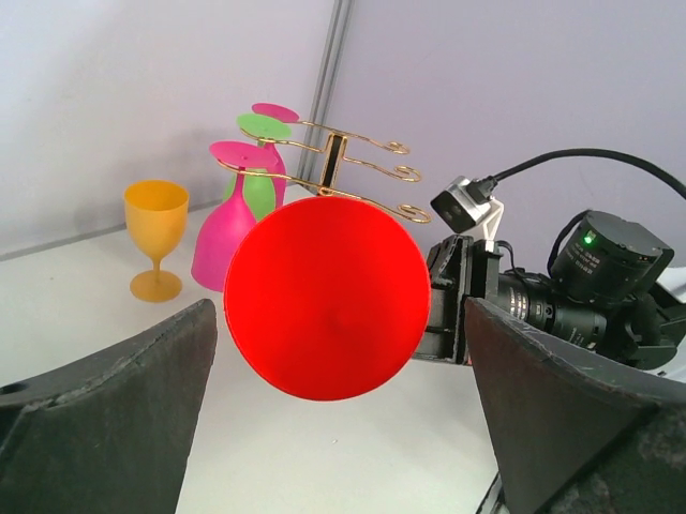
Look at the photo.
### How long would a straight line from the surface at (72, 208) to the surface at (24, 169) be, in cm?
10.0 centimeters.

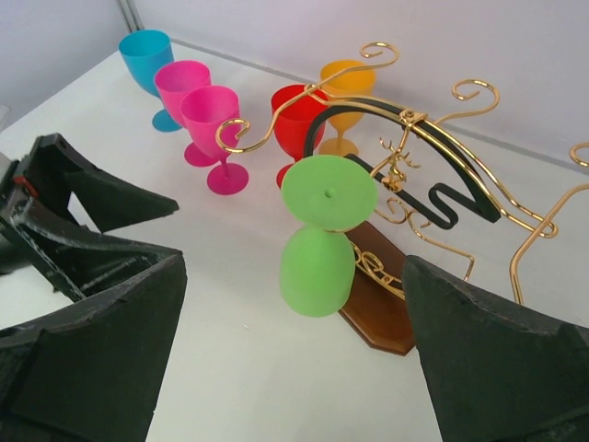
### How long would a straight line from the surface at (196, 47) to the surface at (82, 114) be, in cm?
33.2 centimeters.

